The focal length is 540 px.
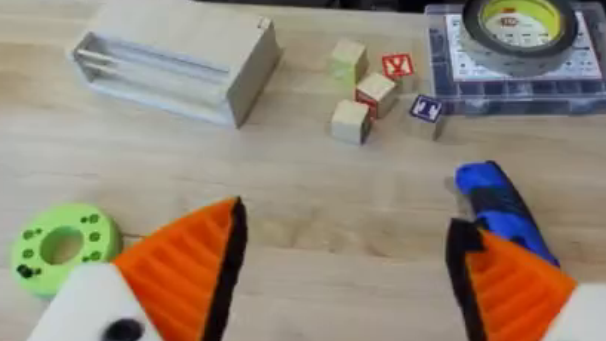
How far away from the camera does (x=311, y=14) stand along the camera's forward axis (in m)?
0.653

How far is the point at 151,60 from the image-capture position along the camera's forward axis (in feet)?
1.906

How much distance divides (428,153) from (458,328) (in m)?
0.176

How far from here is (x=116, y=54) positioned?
0.595m

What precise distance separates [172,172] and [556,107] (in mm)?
389

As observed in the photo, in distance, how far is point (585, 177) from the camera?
0.502 meters

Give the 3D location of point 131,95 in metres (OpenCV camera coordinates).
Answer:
(-0.182, -0.079, 0.596)

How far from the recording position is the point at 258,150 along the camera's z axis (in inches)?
21.72

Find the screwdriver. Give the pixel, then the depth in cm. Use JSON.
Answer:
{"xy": [500, 208], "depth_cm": 45.2}

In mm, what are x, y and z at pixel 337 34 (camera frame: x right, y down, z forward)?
(40, -156, 631)

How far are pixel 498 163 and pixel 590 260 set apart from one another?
0.121 m

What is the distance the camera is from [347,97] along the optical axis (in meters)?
0.579

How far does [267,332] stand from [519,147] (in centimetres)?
30.0

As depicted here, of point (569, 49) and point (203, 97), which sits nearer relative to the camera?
point (569, 49)

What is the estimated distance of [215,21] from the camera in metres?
0.582

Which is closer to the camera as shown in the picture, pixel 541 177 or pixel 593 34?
pixel 541 177

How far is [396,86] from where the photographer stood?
1.817 ft

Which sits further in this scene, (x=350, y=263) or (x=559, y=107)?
(x=559, y=107)
